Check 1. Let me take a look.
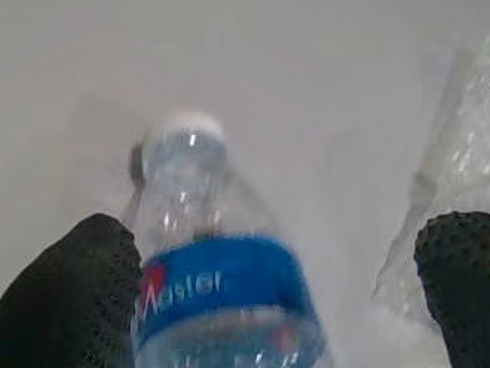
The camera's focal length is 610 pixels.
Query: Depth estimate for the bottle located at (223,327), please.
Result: Roughly 15.0 cm from the viewpoint.
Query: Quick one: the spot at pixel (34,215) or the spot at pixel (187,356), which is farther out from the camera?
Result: The spot at pixel (34,215), by depth.
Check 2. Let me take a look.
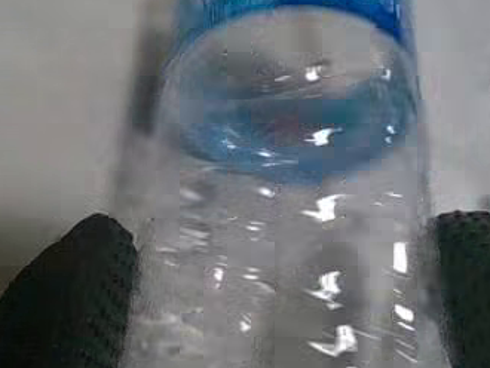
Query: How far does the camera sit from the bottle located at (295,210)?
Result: Somewhere near 10.4 cm.
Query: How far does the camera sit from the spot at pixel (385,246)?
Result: Depth: 9.3 cm.
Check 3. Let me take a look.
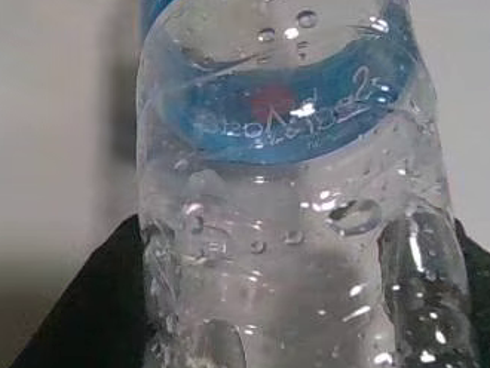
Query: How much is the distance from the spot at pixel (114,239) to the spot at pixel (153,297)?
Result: About 1.8 cm apart.
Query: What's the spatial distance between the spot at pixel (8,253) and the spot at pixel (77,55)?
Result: Approximately 5.5 cm.
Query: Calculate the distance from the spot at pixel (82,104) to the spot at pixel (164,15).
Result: roughly 4.5 cm
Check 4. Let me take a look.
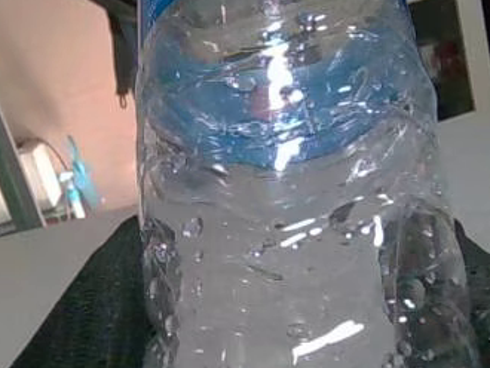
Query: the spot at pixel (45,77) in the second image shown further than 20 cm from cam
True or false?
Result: False
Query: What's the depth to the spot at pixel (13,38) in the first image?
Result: It's about 24.1 cm away.
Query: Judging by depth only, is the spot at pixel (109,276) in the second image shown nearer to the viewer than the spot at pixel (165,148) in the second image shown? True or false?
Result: True
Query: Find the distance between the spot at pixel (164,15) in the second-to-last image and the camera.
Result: It's about 10.5 cm away.
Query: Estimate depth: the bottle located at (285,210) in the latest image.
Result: Somewhere near 8.1 cm.
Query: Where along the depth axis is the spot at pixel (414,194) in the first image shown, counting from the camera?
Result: It's about 28.0 cm away.
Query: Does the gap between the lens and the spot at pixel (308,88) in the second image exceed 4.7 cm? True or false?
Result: True
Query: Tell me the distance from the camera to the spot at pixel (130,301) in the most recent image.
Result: Close to 7.7 cm.
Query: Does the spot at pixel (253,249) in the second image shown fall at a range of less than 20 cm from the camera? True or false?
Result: True
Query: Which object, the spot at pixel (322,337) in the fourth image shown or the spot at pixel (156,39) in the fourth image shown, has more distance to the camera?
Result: It would be the spot at pixel (156,39) in the fourth image shown.
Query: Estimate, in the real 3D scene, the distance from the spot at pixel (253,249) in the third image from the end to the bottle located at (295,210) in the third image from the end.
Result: approx 1.0 cm
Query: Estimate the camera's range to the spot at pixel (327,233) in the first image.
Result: 24.4 cm or so.
